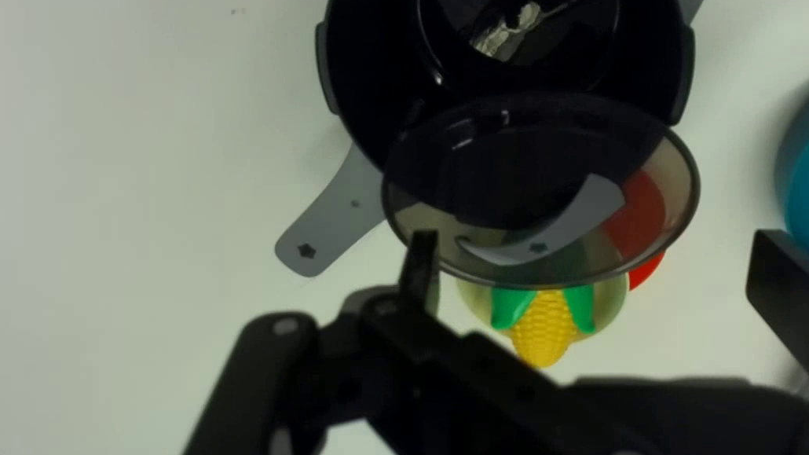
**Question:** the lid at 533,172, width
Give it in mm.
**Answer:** 106

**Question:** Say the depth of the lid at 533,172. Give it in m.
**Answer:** 0.186

